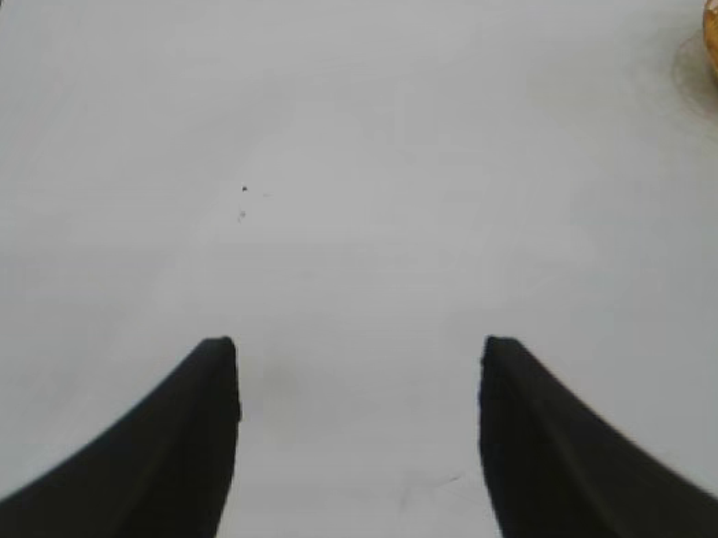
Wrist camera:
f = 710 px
> Determine the distance from the spot at pixel x=636, y=82 to the spot at pixel x=121, y=370. Give it in mm. No need to be exact.
Roughly 371 millimetres.
> What is the distance between the camera and the spot at pixel x=124, y=96 (mm)? No need to be exact.
Roughly 472 millimetres.
> Quick one: depth of the spot at pixel x=444, y=537 (mm)? No need to be exact.
Roughly 323 millimetres.
> What's the 3D distance the spot at pixel x=66, y=214 to the spot at pixel x=625, y=33 (mm)? No need to be exact.
Roughly 396 millimetres.
> Tell me the distance from the camera to the spot at pixel x=636, y=82. Give it in mm. No need to be exact.
Roughly 473 millimetres.
